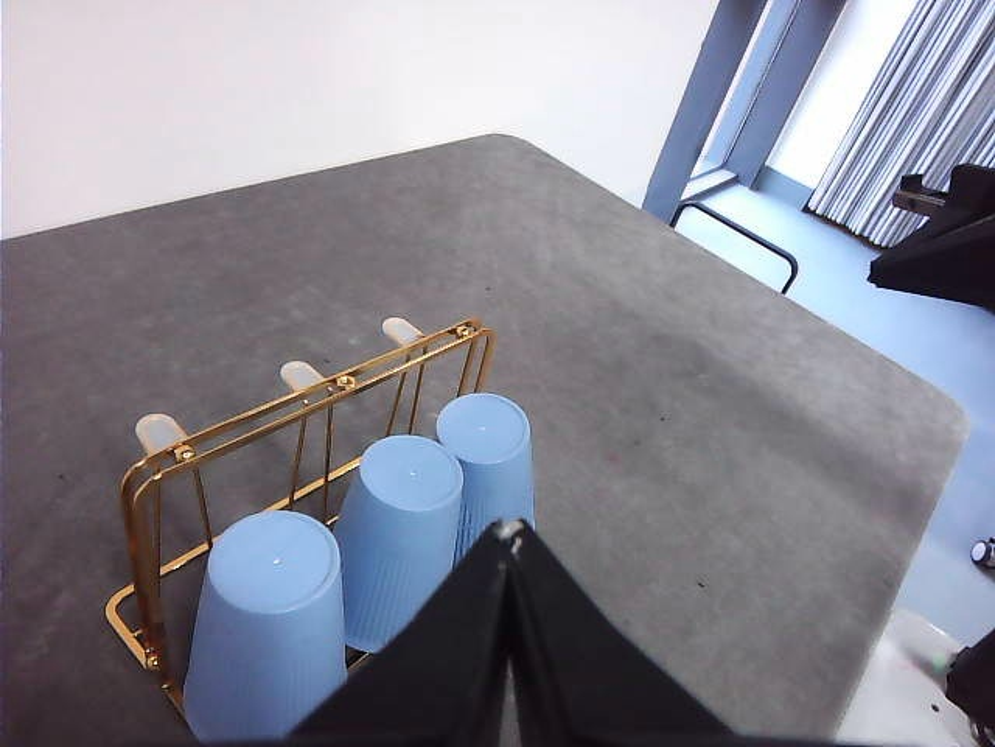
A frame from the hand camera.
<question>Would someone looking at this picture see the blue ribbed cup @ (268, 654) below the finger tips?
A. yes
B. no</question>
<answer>A</answer>
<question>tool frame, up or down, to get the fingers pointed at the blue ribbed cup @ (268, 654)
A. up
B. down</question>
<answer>B</answer>
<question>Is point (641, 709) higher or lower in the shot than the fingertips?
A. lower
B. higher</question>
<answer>A</answer>
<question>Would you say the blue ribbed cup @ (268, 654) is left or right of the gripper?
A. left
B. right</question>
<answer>A</answer>
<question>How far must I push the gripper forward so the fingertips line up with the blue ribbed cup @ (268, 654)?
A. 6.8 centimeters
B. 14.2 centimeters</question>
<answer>B</answer>
